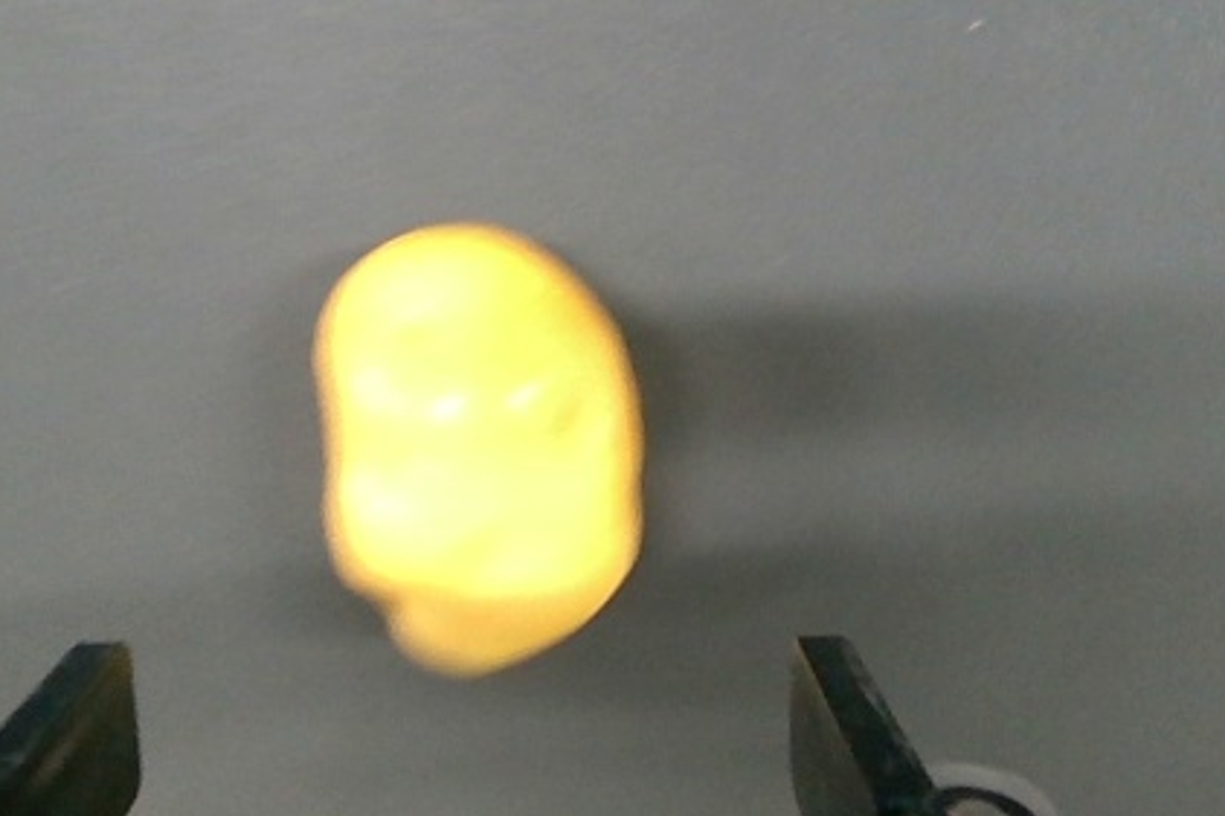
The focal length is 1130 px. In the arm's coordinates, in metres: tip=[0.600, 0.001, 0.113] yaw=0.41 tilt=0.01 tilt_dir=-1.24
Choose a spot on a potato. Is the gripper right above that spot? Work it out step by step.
Potato: pixel (480, 448)
Where the gripper would land: (486, 569)
Error right in the picture: about -0.001 m
Error up in the picture: about 0.025 m
Picture right, in the arm's axes = (cos(yaw), sin(yaw)) = (cos(0.41), sin(0.41)) = (0.917, 0.399)
Picture up, in the arm's axes = (-sin(yaw), cos(yaw)) = (-0.399, 0.917)
Move = error right * picture right + error up * picture up = -0.001 * (0.917, 0.399) + 0.025 * (-0.399, 0.917) = (-0.011, 0.023) m
New position = tip + move = (0.600, 0.001) + (-0.011, 0.023) = (0.589, 0.024) m
Length of the move = sqrt((-0.011)^2 + 0.023^2) = 0.025 m
Lined up (within 0.02 m)? 0.025 >= 0.02, so no
